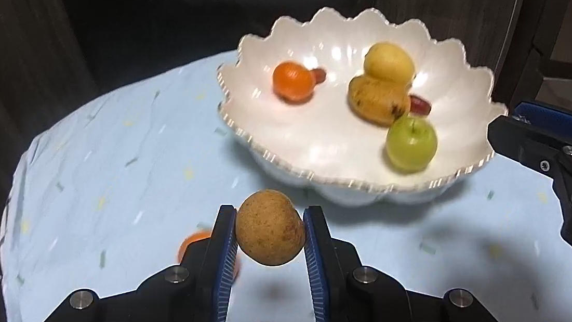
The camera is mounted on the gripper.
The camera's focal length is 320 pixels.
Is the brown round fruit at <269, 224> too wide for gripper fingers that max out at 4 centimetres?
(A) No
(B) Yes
(A)
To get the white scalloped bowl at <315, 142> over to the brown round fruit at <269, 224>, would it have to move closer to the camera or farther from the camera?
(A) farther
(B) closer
(B)
